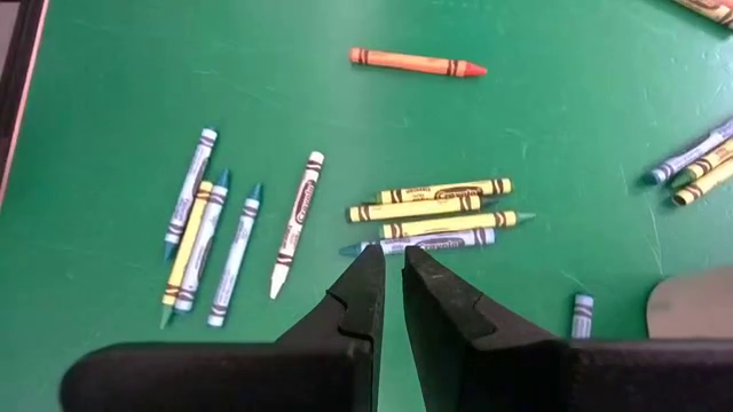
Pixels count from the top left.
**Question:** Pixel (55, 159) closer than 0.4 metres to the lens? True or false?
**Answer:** true

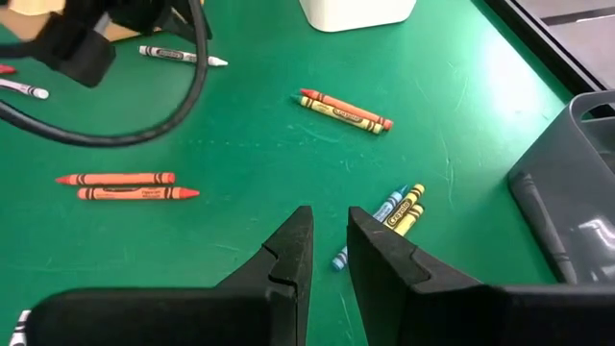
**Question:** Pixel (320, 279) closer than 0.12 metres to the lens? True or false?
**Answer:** false

